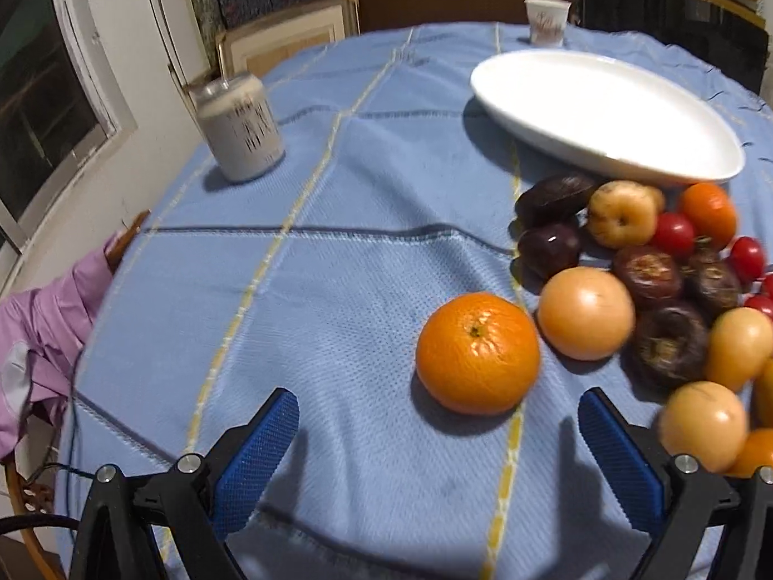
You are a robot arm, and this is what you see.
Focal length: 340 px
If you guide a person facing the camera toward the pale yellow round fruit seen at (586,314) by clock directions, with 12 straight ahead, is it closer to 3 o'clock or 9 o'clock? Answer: 9 o'clock
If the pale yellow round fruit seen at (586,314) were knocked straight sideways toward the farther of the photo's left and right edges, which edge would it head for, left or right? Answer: left
